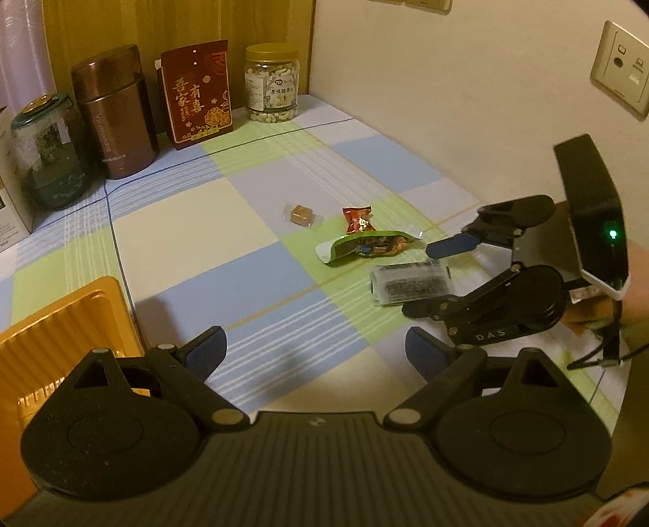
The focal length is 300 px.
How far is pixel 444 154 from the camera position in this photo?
1.414 ft

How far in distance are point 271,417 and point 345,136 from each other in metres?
0.504

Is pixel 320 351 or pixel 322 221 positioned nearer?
pixel 320 351

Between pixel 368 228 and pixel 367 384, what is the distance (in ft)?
0.545

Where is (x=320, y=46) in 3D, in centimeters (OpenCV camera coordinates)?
(0.9, -44.0, 52.6)

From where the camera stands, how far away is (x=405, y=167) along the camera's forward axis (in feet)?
1.457

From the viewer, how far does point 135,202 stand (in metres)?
0.356

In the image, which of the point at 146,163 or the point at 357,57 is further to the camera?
the point at 357,57

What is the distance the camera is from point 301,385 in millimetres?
225

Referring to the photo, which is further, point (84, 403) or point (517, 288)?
point (517, 288)

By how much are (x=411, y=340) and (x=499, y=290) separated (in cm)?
11.1

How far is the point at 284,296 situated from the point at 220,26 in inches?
18.94

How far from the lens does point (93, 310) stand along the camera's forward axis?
19.9 centimetres

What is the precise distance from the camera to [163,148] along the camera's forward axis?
1.464ft

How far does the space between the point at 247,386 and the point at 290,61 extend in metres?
0.489

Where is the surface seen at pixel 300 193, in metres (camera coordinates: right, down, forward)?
(-0.019, -0.081, 0.382)

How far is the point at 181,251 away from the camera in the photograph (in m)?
0.308

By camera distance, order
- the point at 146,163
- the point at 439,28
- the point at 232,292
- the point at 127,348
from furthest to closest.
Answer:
the point at 146,163 > the point at 439,28 > the point at 232,292 > the point at 127,348

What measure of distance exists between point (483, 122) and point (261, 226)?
33.6 cm

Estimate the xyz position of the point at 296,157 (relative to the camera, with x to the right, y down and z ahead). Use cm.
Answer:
(-2.9, -14.9, 43.8)

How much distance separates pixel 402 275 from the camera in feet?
0.909

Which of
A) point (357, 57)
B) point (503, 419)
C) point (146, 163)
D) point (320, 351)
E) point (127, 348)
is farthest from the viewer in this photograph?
point (357, 57)

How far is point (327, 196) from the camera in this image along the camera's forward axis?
1.254ft
